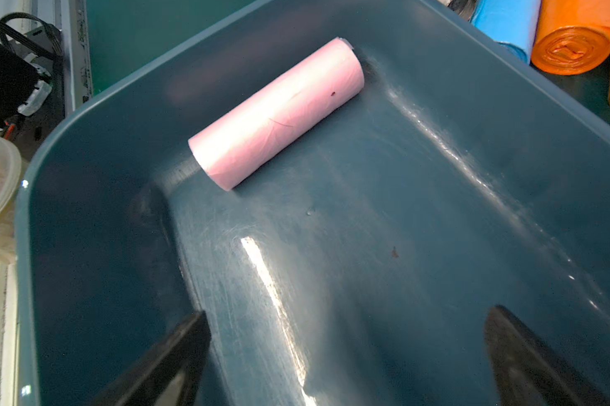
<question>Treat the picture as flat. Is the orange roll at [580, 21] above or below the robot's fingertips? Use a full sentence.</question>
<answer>The orange roll at [580, 21] appears above the robot's fingertips in the picture.</answer>
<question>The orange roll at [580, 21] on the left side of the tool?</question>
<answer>No.</answer>
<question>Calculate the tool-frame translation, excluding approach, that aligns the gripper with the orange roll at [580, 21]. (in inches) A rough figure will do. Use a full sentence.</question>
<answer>To line the gripper up with the orange roll at [580, 21] in its own frame, it should move 6 in right and 4 in up.</answer>
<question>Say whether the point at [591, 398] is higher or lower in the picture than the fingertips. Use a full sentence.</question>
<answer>The point at [591, 398] is lower in the picture.</answer>
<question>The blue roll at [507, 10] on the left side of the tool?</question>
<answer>No.</answer>
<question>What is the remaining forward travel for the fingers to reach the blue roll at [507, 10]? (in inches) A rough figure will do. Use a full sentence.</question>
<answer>The forward offset of the blue roll at [507, 10] from the gripper's fingertips along the gripper's axis is 7 in.</answer>
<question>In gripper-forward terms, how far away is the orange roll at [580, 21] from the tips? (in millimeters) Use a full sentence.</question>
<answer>To be level with the orange roll at [580, 21], the gripper must still advance 153 mm.</answer>
